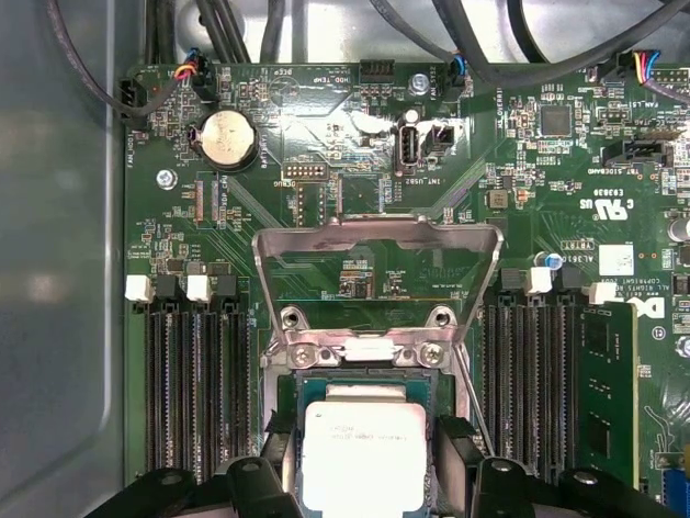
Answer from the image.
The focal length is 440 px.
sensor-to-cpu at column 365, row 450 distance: 14.9 cm
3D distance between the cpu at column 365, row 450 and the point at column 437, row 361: 4.0 cm
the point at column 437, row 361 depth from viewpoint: 15.7 cm
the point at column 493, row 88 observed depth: 16.6 cm
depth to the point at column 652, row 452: 16.2 cm
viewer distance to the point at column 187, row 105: 16.4 cm
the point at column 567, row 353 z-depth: 15.9 cm
